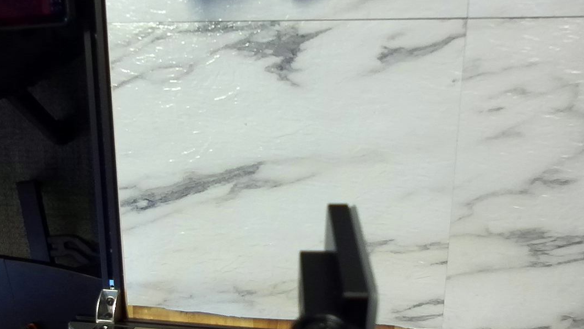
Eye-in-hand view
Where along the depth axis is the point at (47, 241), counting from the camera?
approx. 148.0 cm

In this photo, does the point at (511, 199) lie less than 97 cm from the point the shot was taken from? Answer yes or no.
yes

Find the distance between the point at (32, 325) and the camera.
approx. 80.3 cm

